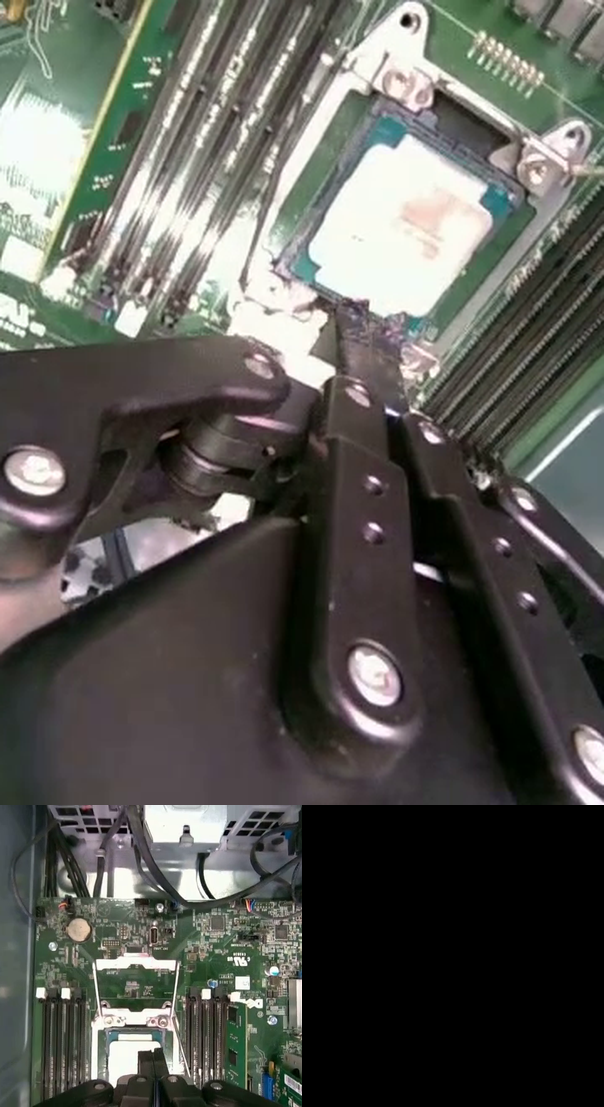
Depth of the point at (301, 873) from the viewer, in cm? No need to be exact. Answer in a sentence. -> Looking through the camera, the point at (301, 873) is about 23 cm away.
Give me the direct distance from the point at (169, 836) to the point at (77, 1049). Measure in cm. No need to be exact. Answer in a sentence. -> Measured point to point, the point at (169, 836) and the point at (77, 1049) are 18 cm apart.
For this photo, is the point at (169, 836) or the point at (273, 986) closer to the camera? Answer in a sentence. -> Out of the point at (169, 836) and the point at (273, 986), closest to the camera is the point at (169, 836).
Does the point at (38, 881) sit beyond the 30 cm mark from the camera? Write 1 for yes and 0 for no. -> 0
